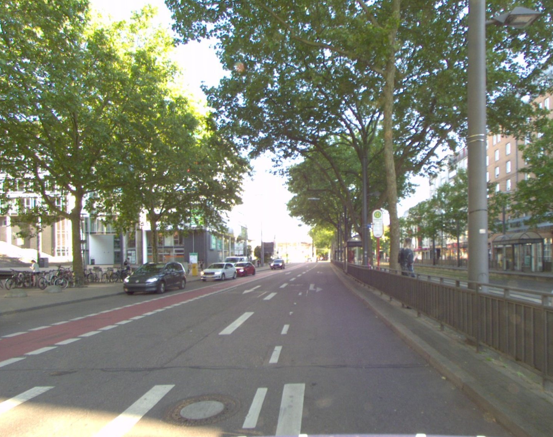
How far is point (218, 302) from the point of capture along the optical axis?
13769 millimetres

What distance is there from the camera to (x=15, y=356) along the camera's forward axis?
6795 millimetres

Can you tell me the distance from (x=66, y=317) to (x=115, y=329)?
148 inches

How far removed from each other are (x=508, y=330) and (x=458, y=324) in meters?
1.52

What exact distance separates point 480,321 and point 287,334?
4094 millimetres

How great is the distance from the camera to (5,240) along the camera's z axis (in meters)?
66.1

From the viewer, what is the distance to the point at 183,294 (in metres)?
18.1

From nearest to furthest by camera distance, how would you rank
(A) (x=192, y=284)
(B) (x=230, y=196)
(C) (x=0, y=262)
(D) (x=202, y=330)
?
(D) (x=202, y=330), (A) (x=192, y=284), (B) (x=230, y=196), (C) (x=0, y=262)

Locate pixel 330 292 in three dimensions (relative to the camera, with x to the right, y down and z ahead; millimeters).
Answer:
(2543, 3515, 15953)

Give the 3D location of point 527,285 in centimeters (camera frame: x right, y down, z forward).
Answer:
(1425, 374, 1836)

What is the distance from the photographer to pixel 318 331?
7638 millimetres

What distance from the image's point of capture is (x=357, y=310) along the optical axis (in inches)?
410

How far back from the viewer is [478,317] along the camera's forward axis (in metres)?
4.41

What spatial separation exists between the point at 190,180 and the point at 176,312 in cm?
1549

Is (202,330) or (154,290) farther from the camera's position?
(154,290)

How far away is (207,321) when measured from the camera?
31.2 ft

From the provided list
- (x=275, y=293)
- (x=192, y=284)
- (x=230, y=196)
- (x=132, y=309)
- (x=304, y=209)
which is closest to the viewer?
(x=132, y=309)

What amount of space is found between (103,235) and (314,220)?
4578cm

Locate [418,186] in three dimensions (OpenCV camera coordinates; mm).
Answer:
(17880, -3981, 43344)

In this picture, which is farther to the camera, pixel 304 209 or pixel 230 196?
pixel 304 209

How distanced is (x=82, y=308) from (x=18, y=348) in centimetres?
647

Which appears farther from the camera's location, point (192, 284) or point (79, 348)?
point (192, 284)

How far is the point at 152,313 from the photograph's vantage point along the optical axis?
453 inches
